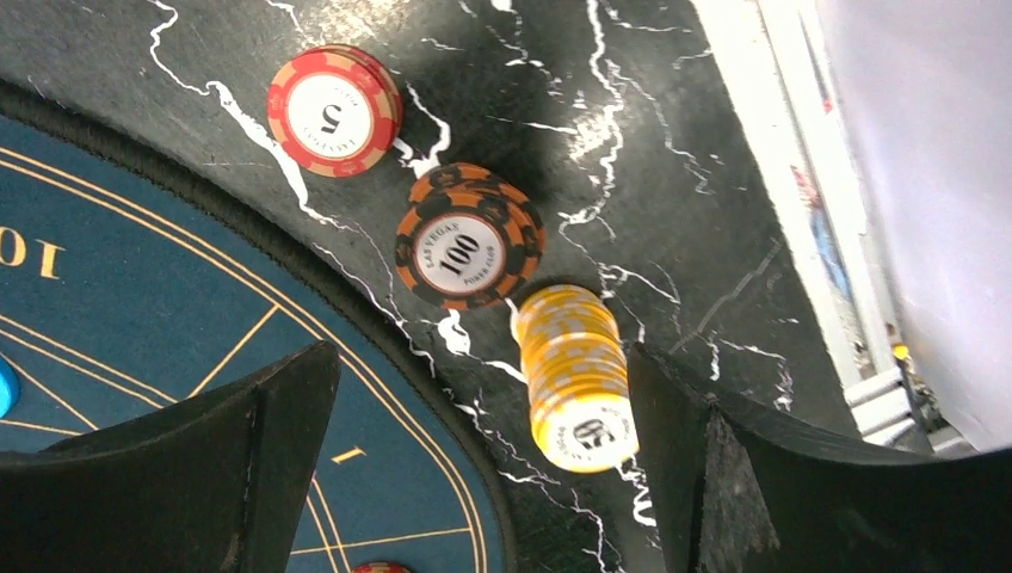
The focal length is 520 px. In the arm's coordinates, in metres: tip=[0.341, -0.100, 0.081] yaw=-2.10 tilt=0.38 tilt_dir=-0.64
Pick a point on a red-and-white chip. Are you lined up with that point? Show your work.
Red-and-white chip: at (332, 114)
Going straight down, the gripper lands at: (478, 311)
Offset right in the image: about -0.046 m
Offset up in the image: about 0.057 m
Image right, in the arm's axes = (cos(yaw), sin(yaw)) = (cos(-2.10), sin(-2.10)) = (-0.505, -0.863)
Image up, in the arm's axes = (-sin(yaw), cos(yaw)) = (0.863, -0.505)
Move = offset right * image right + offset up * image up = -0.046 * (-0.505, -0.863) + 0.057 * (0.863, -0.505) = (0.072, 0.011) m
Target = tip + move = (0.341, -0.100) + (0.072, 0.011) = (0.413, -0.089) m
Length of the move = sqrt(0.072^2 + 0.011^2) = 0.073 m
Lined up (within 0.02 m)? 0.073 >= 0.02, so no
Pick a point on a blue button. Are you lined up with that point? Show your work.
Blue button: at (8, 379)
Going straight down, the gripper lands at: (478, 311)
Offset right in the image: about -0.195 m
Offset up in the image: about -0.047 m
Image right, in the arm's axes = (cos(yaw), sin(yaw)) = (cos(-2.10), sin(-2.10)) = (-0.505, -0.863)
Image up, in the arm's axes = (-sin(yaw), cos(yaw)) = (0.863, -0.505)
Move = offset right * image right + offset up * image up = -0.195 * (-0.505, -0.863) + (-0.047) * (0.863, -0.505) = (0.058, 0.192) m
Target = tip + move = (0.341, -0.100) + (0.058, 0.192) = (0.399, 0.092) m
Length of the move = sqrt(0.058^2 + 0.192^2) = 0.201 m
Lined up (within 0.02 m)? 0.201 >= 0.02, so no
